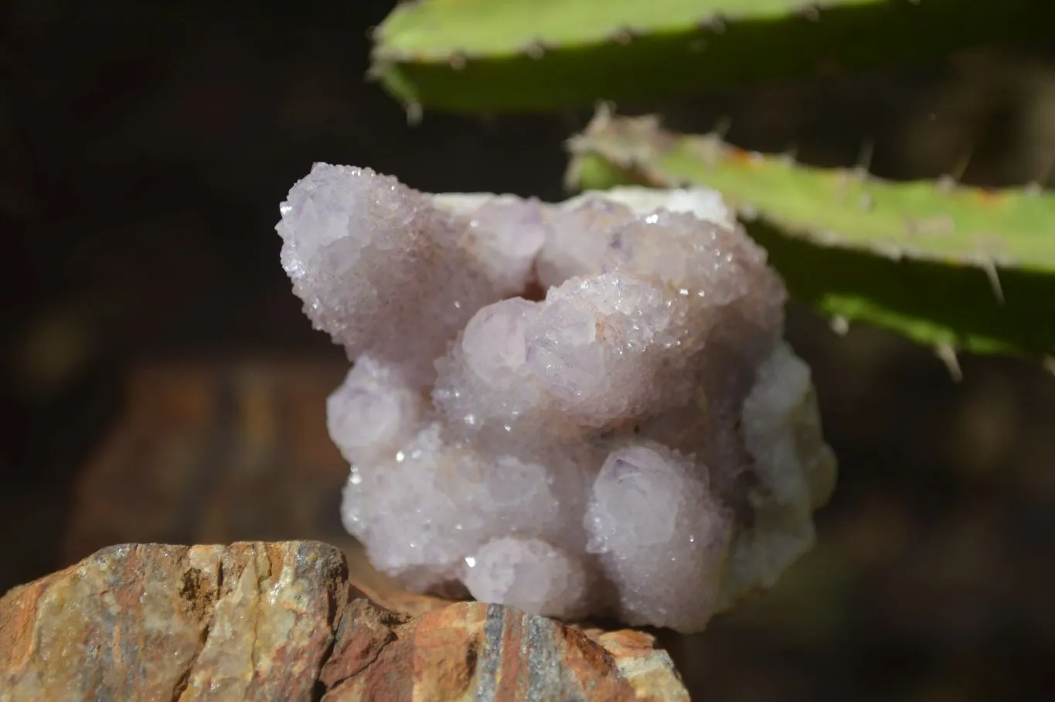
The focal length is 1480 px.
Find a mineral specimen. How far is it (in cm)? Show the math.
Pixel: (560, 396)
Opposite edges: (277, 227), (809, 531)
Apparent size = sqrt((809 - 277)^2 + (531 - 227)^2) = 613 px
Actual size: about 6.7 cm
Distance = focal length * actual size / apparent size = 1480 * 6.7 / 613 = 16.2 cm
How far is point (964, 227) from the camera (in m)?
0.192
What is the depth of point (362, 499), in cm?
16.9
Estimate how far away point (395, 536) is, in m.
0.165
